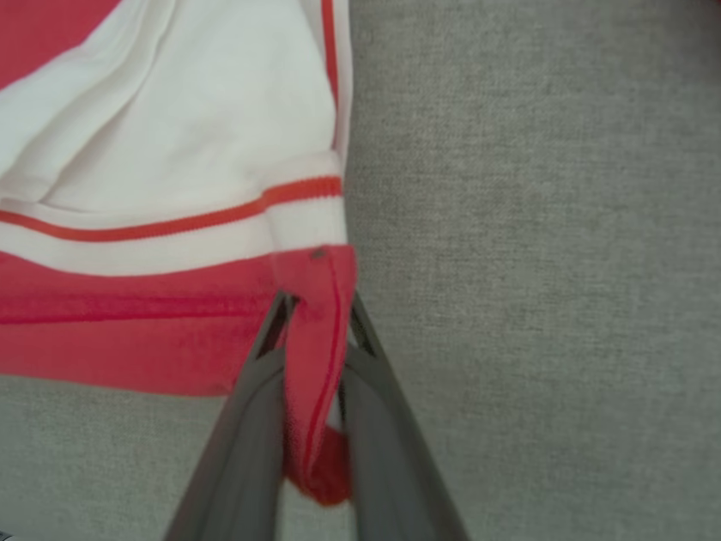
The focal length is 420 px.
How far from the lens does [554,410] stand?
0.418ft

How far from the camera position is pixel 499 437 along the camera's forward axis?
129 millimetres

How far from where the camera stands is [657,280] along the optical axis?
0.124 metres

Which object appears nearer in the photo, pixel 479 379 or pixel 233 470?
pixel 233 470

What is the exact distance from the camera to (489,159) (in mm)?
123

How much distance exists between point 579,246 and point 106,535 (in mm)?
186

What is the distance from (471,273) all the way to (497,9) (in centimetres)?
7.4

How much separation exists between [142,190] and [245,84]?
4.1cm

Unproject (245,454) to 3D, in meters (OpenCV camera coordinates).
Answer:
(-0.017, 0.028, 0.062)

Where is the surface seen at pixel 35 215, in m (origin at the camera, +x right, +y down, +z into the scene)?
(-0.097, -0.016, 0.114)

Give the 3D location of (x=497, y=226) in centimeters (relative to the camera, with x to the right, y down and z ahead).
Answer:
(3.7, -1.2, 12.4)

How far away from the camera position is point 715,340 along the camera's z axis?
0.124m

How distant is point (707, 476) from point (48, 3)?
23.9cm

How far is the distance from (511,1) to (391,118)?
1.78 inches

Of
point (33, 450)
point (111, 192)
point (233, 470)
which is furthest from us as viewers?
point (33, 450)

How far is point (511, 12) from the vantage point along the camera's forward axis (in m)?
0.121

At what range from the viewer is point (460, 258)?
4.90 inches

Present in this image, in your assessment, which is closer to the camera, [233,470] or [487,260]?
[233,470]

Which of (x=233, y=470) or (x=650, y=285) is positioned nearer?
(x=233, y=470)

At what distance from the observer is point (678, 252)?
4.84 inches

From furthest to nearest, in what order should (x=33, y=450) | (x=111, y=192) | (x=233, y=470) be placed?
(x=33, y=450) → (x=111, y=192) → (x=233, y=470)

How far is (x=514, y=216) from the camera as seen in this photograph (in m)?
0.123

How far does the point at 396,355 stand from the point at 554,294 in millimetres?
46
